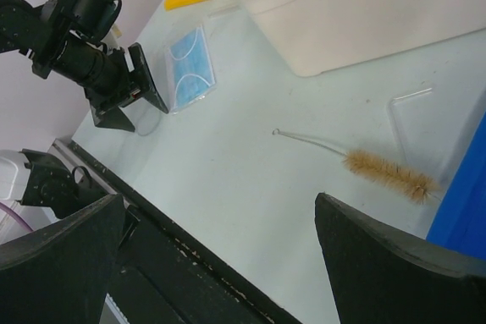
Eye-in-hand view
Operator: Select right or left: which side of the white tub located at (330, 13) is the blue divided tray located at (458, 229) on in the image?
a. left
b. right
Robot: b. right
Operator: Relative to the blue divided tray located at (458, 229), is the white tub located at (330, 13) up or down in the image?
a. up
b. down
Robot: a. up
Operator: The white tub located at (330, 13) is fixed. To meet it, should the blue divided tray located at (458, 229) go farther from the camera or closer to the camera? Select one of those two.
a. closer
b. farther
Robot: b. farther
